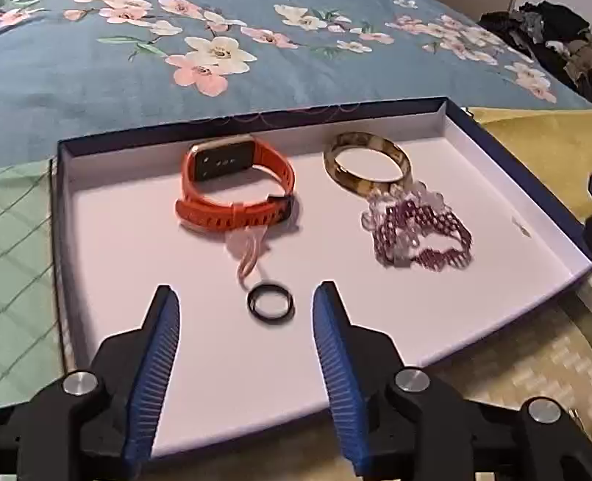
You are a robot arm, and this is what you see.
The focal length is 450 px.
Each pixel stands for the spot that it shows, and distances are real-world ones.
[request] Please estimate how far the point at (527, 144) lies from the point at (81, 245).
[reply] Around 38 cm
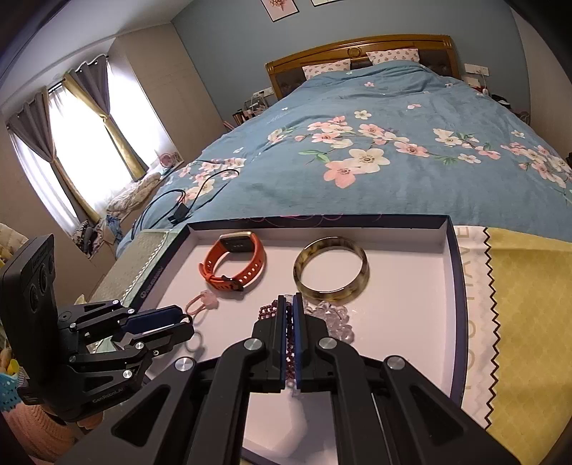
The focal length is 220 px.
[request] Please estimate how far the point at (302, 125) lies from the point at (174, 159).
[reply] Around 208 cm
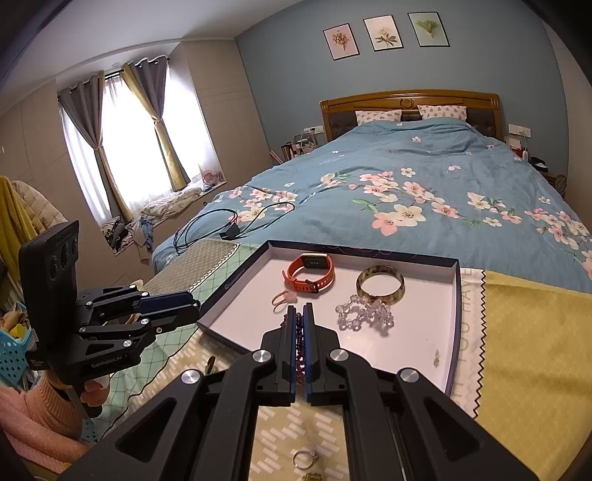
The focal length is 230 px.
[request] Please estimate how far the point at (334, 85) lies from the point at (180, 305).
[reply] Around 250 cm
